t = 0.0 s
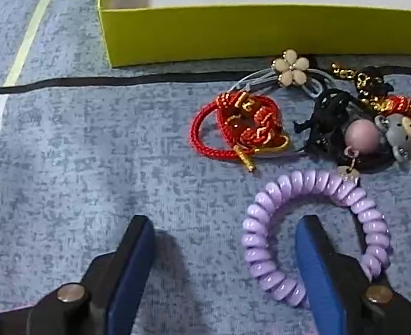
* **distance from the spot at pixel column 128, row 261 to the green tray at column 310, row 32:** 13 centimetres.
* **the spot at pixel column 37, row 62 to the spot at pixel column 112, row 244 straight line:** 11 centimetres.
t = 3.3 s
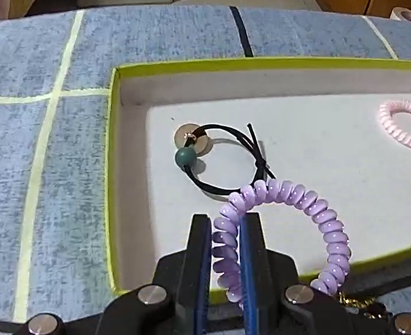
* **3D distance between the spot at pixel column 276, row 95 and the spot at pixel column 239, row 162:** 7 centimetres.
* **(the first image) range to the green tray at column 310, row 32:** 16 centimetres.
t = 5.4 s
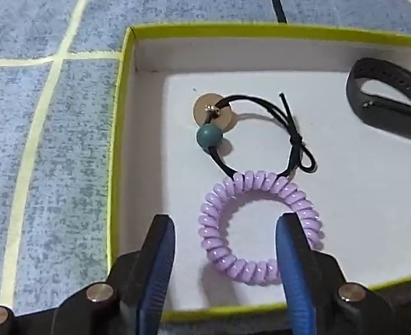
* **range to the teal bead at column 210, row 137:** 17 centimetres.
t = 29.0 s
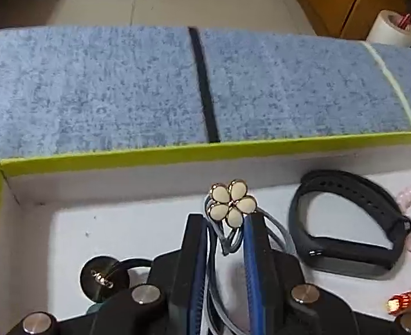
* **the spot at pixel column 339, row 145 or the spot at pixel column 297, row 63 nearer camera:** The spot at pixel column 339, row 145.
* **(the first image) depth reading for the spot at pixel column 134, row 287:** 9 centimetres.
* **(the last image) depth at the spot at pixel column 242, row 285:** 15 centimetres.
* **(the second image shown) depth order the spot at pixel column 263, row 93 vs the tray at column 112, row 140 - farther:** The spot at pixel column 263, row 93.
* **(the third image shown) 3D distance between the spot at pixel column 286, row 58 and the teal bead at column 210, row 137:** 8 centimetres.
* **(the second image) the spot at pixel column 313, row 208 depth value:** 13 centimetres.
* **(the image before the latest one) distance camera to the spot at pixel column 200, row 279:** 15 centimetres.
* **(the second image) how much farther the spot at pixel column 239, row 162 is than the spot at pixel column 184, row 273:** 13 centimetres.
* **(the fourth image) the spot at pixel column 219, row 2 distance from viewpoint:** 121 centimetres.
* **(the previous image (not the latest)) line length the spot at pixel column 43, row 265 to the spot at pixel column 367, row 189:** 16 centimetres.
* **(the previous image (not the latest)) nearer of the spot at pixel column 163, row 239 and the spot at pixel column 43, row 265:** The spot at pixel column 163, row 239.
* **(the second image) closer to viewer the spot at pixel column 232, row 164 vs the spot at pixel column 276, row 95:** The spot at pixel column 232, row 164.
